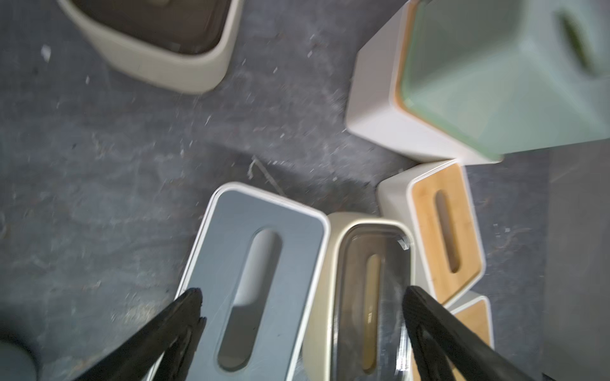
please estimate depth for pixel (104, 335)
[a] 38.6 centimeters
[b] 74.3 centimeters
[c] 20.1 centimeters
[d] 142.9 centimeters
[c]

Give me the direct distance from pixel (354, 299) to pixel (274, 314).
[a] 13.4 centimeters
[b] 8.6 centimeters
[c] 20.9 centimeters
[b]

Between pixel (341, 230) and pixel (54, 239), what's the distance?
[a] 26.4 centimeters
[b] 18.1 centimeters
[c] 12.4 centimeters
[a]

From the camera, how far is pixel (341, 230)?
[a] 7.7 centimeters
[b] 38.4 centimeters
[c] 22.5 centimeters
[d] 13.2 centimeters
[c]

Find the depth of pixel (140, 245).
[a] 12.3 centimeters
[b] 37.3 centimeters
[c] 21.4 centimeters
[c]

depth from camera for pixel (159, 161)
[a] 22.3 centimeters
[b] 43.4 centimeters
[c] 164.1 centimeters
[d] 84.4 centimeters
[a]

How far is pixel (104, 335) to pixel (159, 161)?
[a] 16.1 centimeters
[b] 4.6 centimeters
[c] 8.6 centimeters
[a]

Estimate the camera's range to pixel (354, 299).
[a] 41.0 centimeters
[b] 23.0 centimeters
[b]

